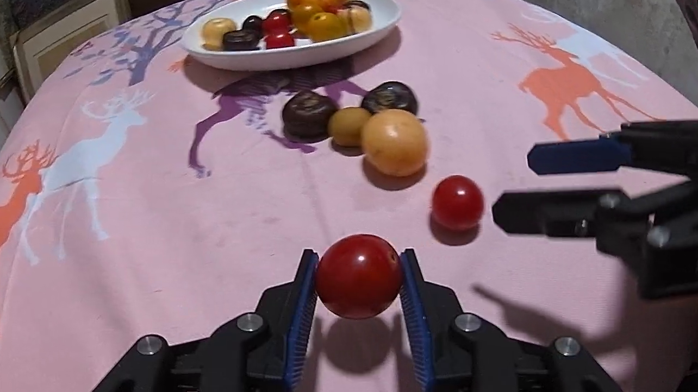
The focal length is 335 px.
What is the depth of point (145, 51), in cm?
40.0
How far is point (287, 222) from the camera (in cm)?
18.6
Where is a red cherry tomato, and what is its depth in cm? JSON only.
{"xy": [358, 274], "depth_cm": 10.1}
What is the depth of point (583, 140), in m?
0.148
